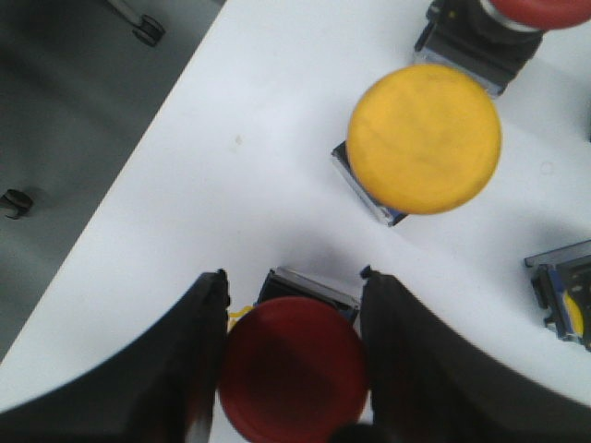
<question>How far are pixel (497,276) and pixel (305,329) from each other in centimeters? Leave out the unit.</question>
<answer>10.6</answer>
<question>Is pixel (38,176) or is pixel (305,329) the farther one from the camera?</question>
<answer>pixel (38,176)</answer>
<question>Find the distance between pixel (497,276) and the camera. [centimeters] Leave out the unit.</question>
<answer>18.3</answer>
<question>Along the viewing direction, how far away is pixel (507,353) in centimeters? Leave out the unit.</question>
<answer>18.2</answer>
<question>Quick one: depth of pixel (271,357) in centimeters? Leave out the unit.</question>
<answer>11.1</answer>
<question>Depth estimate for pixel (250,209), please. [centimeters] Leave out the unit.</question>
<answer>18.9</answer>
